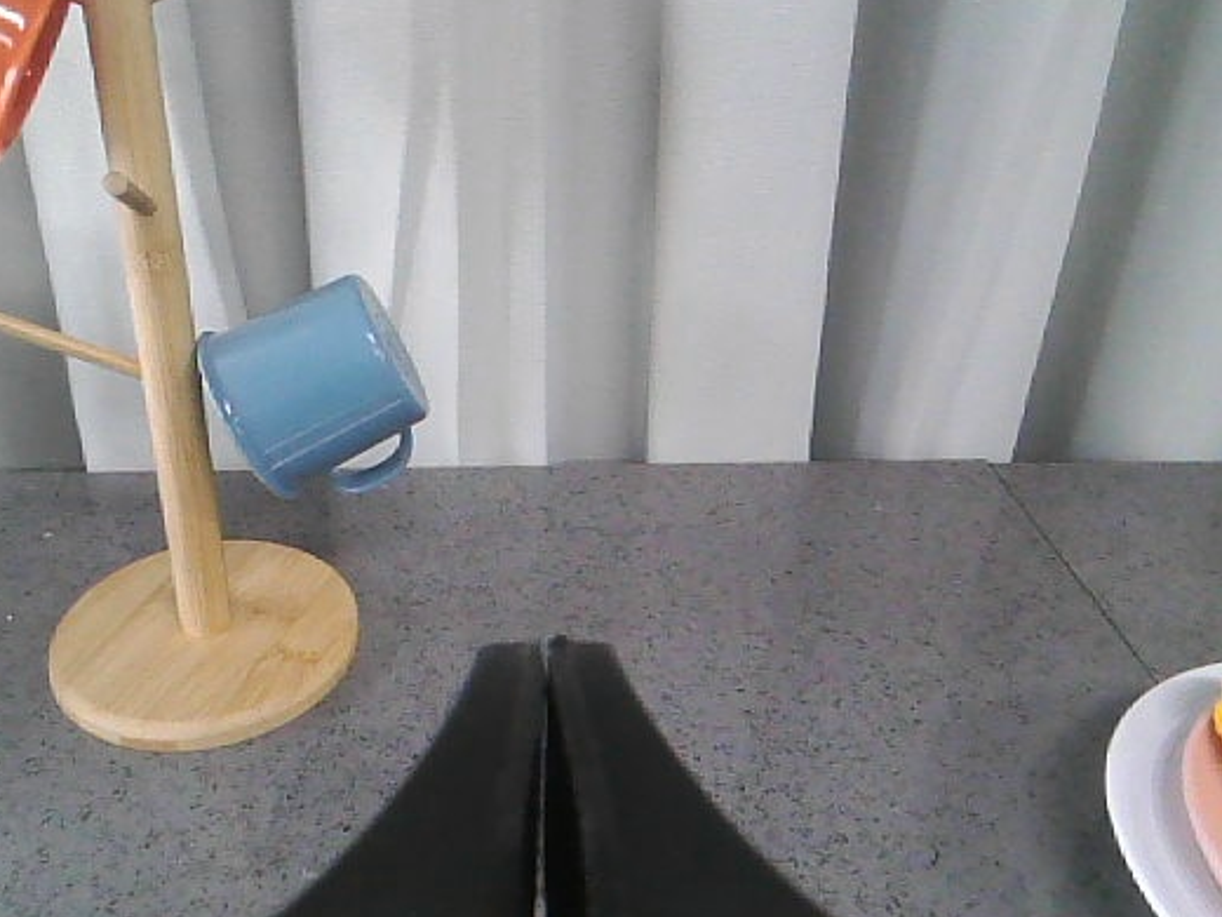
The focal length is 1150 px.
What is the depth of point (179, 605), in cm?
51.2
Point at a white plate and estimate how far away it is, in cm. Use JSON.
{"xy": [1145, 798], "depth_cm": 41.2}
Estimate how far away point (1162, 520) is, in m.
0.633
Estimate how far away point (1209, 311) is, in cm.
64.2
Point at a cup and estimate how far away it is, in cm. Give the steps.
Pixel: (316, 382)
Edges: (234, 433), (410, 361)
Apparent span = sqrt((410 - 234)^2 + (433 - 361)^2) = 190 px
Physical span ≈ 7.4 cm
Distance from the camera = focal length * physical span / apparent span = 1150 * 7.4 / 190 = 44.8 cm
